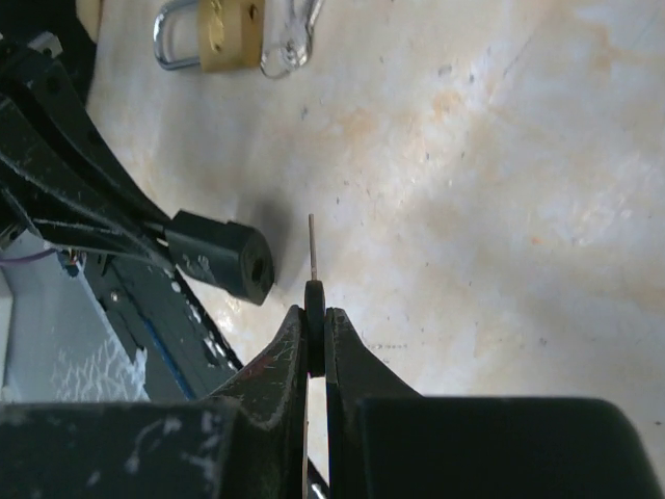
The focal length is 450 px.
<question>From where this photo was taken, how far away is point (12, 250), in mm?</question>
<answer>Close to 649 mm.</answer>
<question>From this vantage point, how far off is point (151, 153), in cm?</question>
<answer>Roughly 36.4 cm from the viewpoint.</answer>
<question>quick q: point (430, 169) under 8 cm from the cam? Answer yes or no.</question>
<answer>no</answer>
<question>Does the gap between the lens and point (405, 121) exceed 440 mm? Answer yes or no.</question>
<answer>no</answer>
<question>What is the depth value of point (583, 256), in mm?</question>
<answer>Around 160 mm.</answer>
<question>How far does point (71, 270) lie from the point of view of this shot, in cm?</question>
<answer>49.6 cm or so.</answer>
